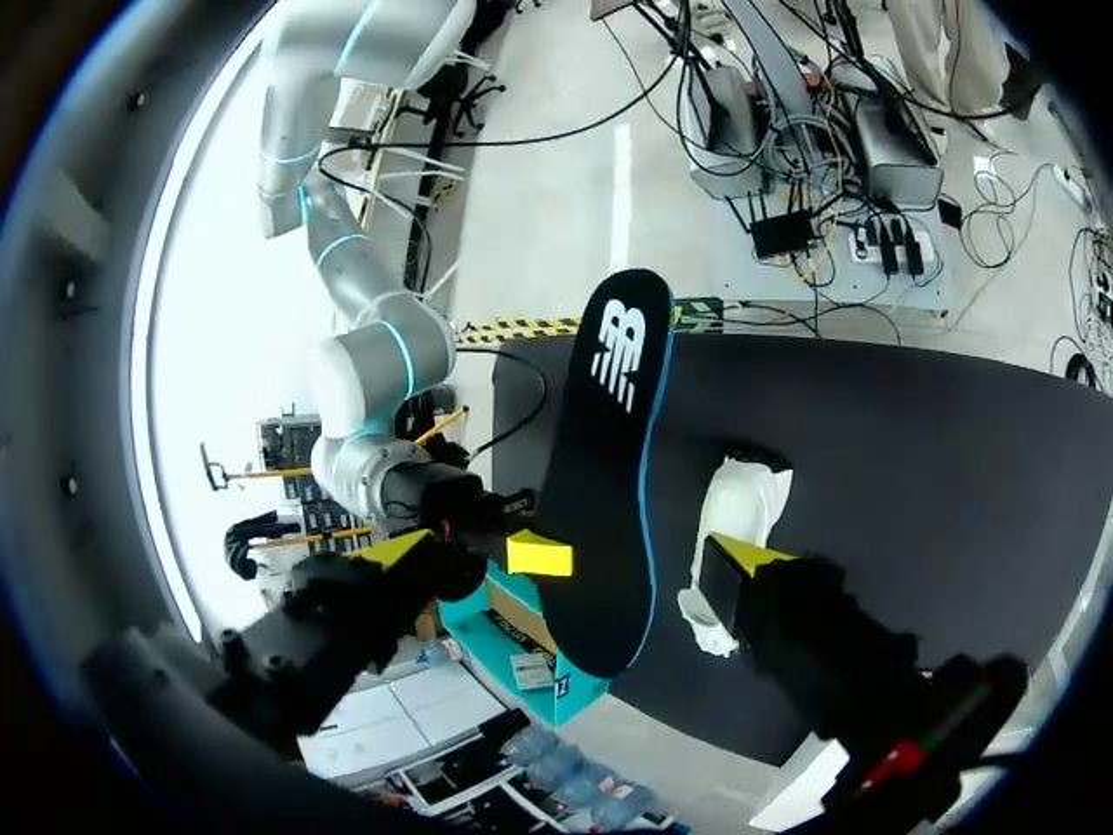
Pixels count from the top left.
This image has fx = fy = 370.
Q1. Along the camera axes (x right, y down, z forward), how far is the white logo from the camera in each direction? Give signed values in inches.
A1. 1.1, -1.0, 7.7

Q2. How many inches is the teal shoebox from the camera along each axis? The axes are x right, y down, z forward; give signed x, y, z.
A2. 0.7, 19.3, 19.6

